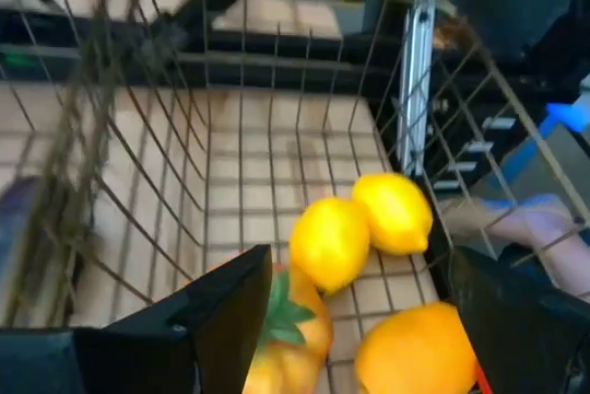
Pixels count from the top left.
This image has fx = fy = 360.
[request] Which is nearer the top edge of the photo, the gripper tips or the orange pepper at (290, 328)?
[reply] the gripper tips
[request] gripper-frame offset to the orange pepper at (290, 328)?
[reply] left 2.9 cm / down 5.7 cm / forward 3.8 cm
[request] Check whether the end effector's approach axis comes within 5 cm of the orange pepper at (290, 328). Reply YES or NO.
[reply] NO
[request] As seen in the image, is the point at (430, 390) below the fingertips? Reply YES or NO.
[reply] YES
